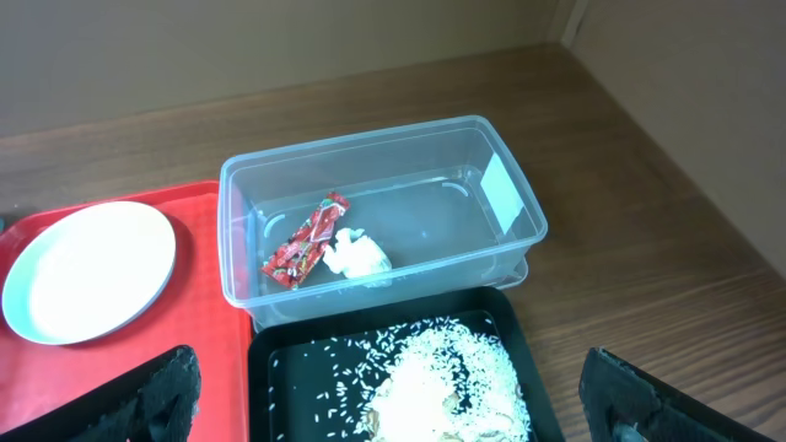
Query: Compared with the spot now at the image centre, does the plate seen at (91, 270) slip out of the picture later or earlier when the camera turns right?
Result: Earlier.
Query: Which side should I shove the plate seen at (91, 270) from, right or left, so it slides out of the frame across the closer side edge?
Result: Right.
